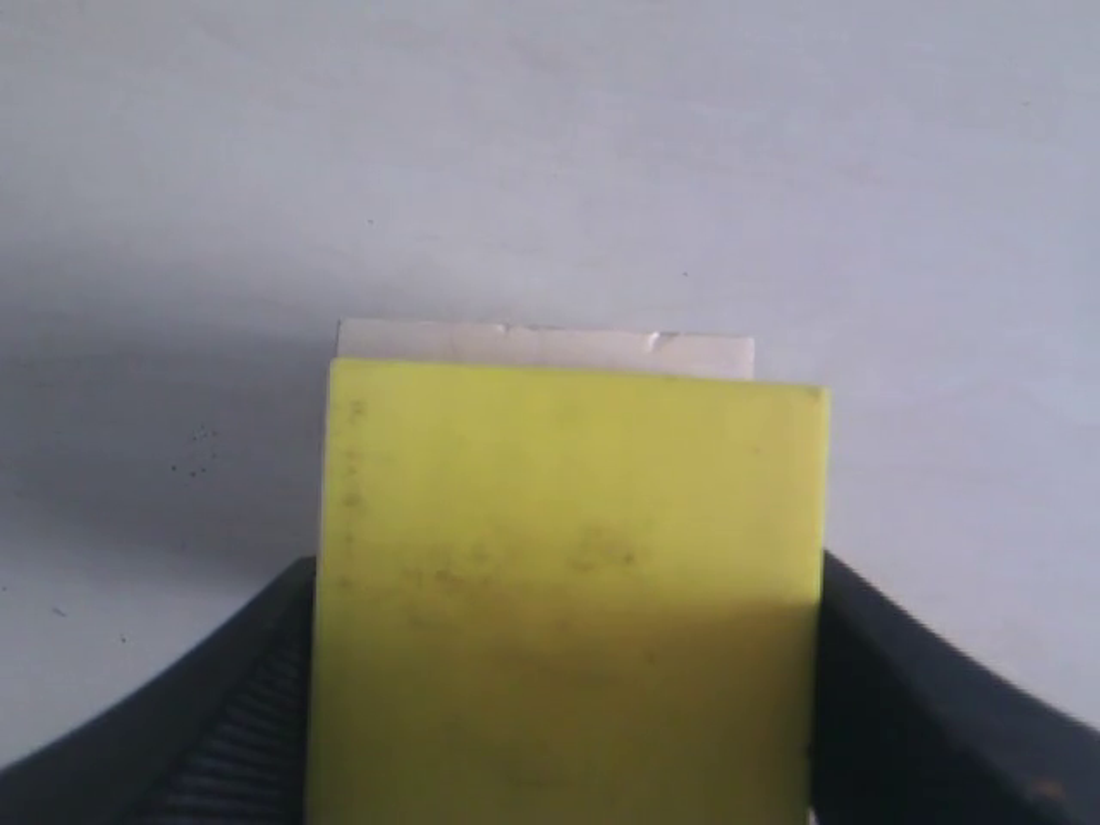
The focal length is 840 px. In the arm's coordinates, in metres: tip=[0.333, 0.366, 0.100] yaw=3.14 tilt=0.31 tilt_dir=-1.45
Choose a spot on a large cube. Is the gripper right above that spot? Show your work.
Large cube: at (542, 349)
Spot straight below the gripper: (558, 617)
Gap right in the picture ~ -0.004 m
Gap up in the picture ~ 0.038 m
Picture right, in the arm's axes = (cos(yaw), sin(yaw)) = (cos(3.14), sin(3.14)) = (-1.000, 0.002)
Picture up, in the arm's axes = (-sin(yaw), cos(yaw)) = (-0.002, -1.000)
Move = gap right * picture right + gap up * picture up = -0.004 * (-1.000, 0.002) + 0.038 * (-0.002, -1.000) = (0.004, -0.038) m
New position = tip + move = (0.333, 0.366) + (0.004, -0.038) = (0.337, 0.328) m
Distance to move = sqrt(0.004**2 + (-0.038)**2) = 0.038 m
Lined up (within 0.02 m)? 0.038 >= 0.02, so no
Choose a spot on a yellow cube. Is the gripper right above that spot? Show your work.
Yellow cube: at (568, 586)
Spot straight below the gripper: (558, 617)
Gap right in the picture ~ 0.001 m
Gap up in the picture ~ 0.010 m
Picture right, in the arm's axes = (cos(yaw), sin(yaw)) = (cos(3.14), sin(3.14)) = (-1.000, 0.002)
Picture up, in the arm's axes = (-sin(yaw), cos(yaw)) = (-0.002, -1.000)
Move = gap right * picture right + gap up * picture up = 0.001 * (-1.000, 0.002) + 0.010 * (-0.002, -1.000) = (-0.001, -0.010) m
New position = tip + move = (0.333, 0.366) + (-0.001, -0.010) = (0.332, 0.356) m
Distance to move = sqrt((-0.001)**2 + (-0.010)**2) = 0.010 m
Lined up (within 0.02 m)? 0.010 < 0.02, so yes
